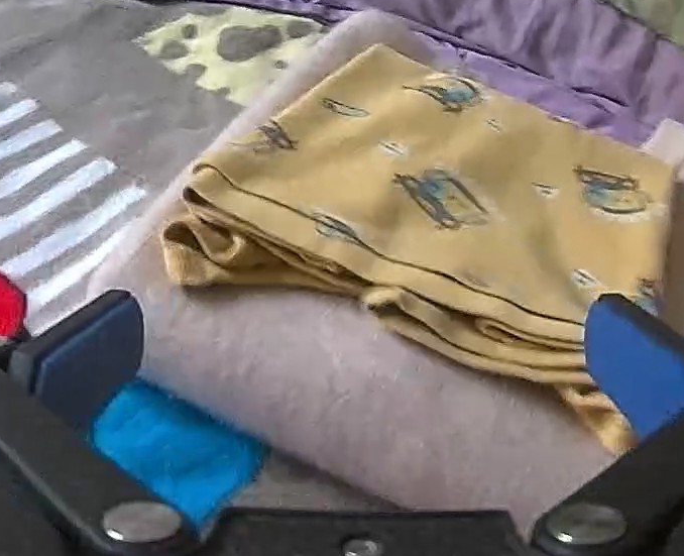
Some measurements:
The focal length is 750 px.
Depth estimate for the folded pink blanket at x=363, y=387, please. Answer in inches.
approx. 8.5 inches
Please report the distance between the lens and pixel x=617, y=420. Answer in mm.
approx. 203 millimetres
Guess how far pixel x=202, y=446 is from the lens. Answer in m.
approx. 0.234 metres
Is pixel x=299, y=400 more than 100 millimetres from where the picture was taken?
yes
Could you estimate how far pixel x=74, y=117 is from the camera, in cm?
approx. 34.4 centimetres
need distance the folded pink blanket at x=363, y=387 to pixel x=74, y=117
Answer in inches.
approx. 8.5 inches
